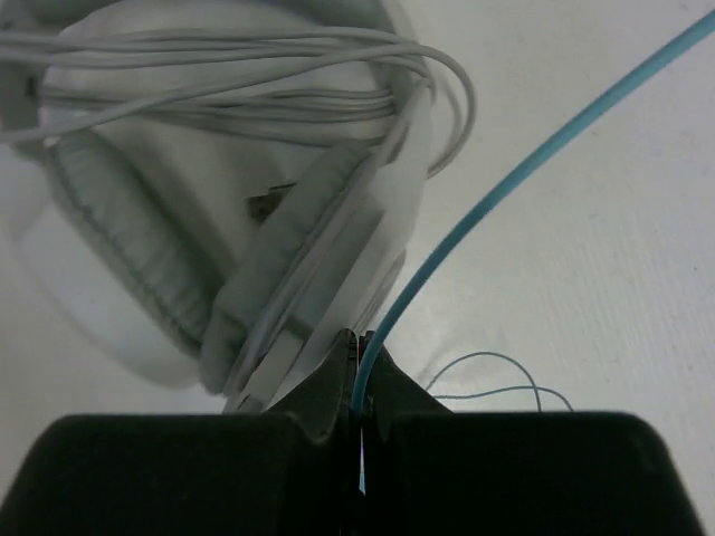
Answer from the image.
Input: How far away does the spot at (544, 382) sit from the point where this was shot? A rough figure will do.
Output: 24 centimetres
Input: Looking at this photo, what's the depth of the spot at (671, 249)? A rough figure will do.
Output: 24 centimetres
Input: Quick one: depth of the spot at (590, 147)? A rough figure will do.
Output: 24 centimetres
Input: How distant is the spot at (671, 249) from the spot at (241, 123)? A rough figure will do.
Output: 24 centimetres
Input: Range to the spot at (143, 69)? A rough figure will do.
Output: 22 centimetres
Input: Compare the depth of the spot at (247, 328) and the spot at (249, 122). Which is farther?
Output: the spot at (249, 122)
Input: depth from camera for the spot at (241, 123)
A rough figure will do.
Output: 23 centimetres
